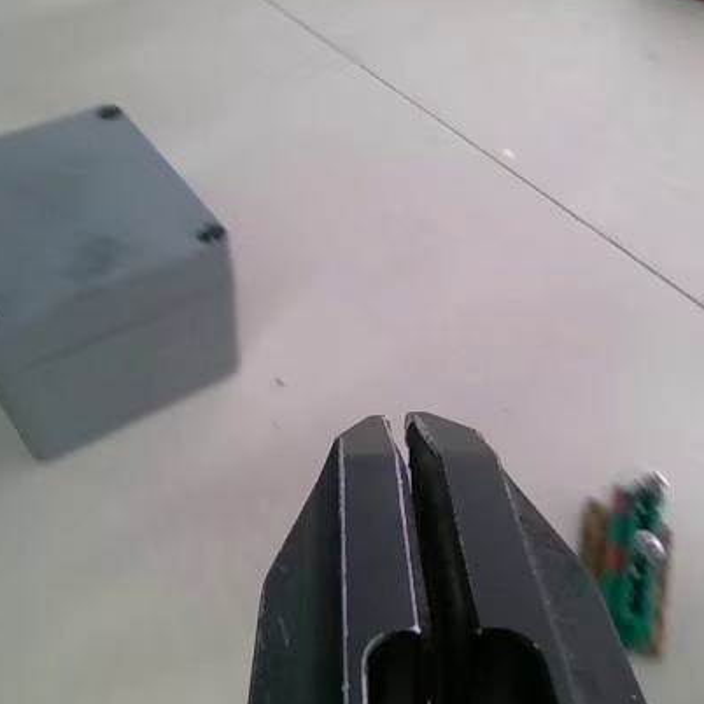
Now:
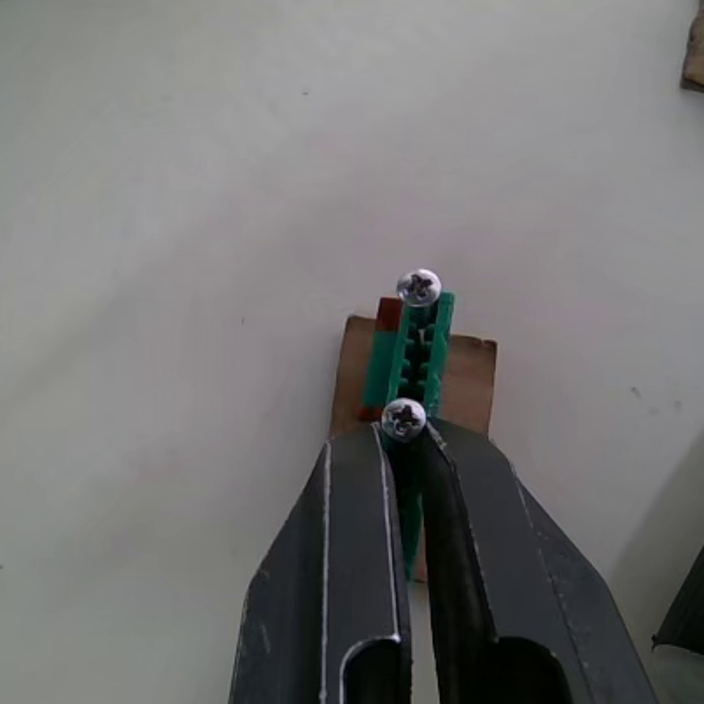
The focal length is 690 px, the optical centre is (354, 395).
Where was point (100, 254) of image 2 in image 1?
[92, 695]
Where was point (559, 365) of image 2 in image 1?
out of view
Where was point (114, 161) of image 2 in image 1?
[119, 608]
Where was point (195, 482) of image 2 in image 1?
out of view
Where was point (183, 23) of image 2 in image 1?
[194, 488]
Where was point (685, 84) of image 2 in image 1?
hidden
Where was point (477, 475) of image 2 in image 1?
on the gripper
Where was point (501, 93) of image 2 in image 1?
hidden
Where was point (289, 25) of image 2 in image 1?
[275, 502]
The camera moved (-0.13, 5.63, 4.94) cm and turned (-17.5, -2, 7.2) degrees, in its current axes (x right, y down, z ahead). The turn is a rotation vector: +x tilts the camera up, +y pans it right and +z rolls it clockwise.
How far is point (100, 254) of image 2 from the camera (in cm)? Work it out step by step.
In image 1: (92, 695)
Lens distortion: small
Without the rotation = (92, 695) rotated by (17.5, 2, -7.2) degrees = (163, 491)
Parallax in y = 491 - 254 = 237 px
Pixels from centre = 491 - 395 = 96 px
Depth = (focal length * move down - pixels from centre * move ahead) / parallax = (690 * 5.63 - 96 * 4.94) / 237 = (3884.7 - 474.24) / 237 = 3410.46 / 237 = 14.4 cm
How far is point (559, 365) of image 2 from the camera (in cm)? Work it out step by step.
In image 1: out of view, so can't triangulate
Depth by eye: about 12.9 cm
